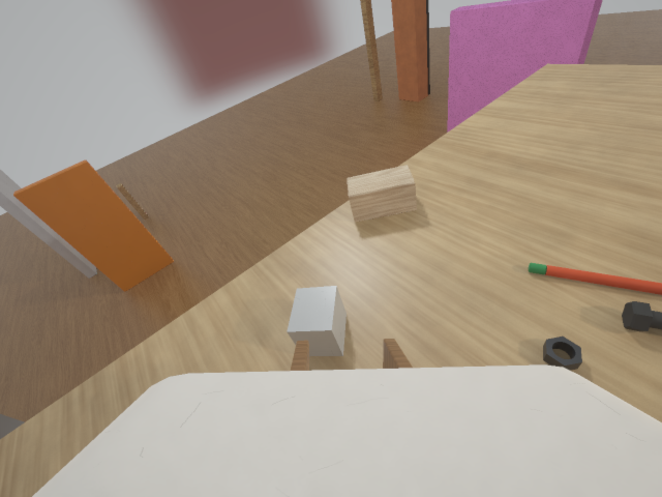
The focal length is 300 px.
Depth ordering question: the nut at (565, 347) in front of the spot at (111, 310) relative to the camera? Write 1 for yes and 0 for no.
=> 1
Distance of the block at (319, 320) from camera < 32 cm? Write 1 for yes and 0 for no.
=> 1
Estimate depth: the spot at (609, 257).
=> Roughly 25.1 cm
From the camera's point of view, is the pen at (597, 278) or the spot at (293, 292) farther away?
=> The spot at (293, 292)
Which is further off, the spot at (344, 288) or the spot at (94, 346)?
=> The spot at (94, 346)
Judge whether the spot at (231, 295) lies more than 20 cm away from the camera. Write 1 for yes and 0 for no.
=> 1
Work out how far the spot at (81, 436) is from the camera's viewpoint.
=> Roughly 25.1 cm
Estimate how far the nut at (565, 347) lies from the spot at (293, 292) in the physical scene.
=> Roughly 22.8 cm
